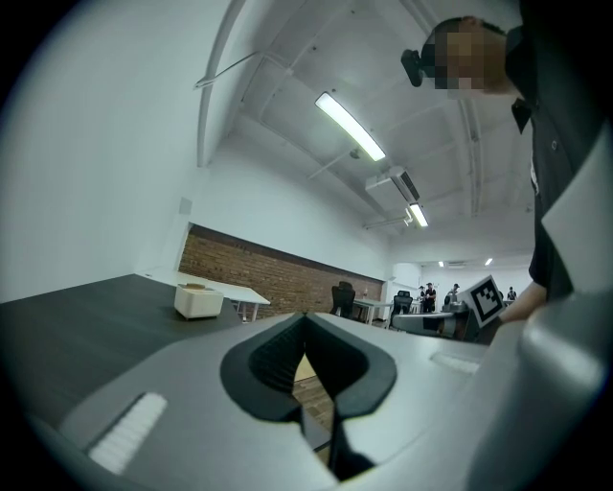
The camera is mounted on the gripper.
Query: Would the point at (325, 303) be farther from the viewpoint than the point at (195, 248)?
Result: yes
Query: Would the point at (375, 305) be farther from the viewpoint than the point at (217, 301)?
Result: yes
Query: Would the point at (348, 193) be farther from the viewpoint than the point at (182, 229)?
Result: yes
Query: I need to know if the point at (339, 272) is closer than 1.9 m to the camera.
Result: no
